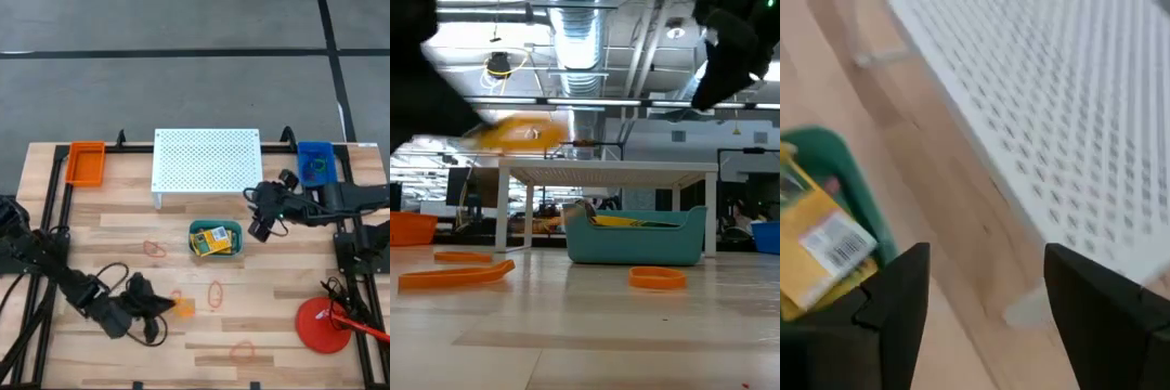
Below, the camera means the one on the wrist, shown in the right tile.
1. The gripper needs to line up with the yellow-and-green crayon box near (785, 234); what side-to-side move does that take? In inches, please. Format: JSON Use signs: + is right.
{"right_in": -5.2}
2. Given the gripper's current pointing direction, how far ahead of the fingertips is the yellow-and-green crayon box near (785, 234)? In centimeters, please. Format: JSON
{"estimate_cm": 13.0}
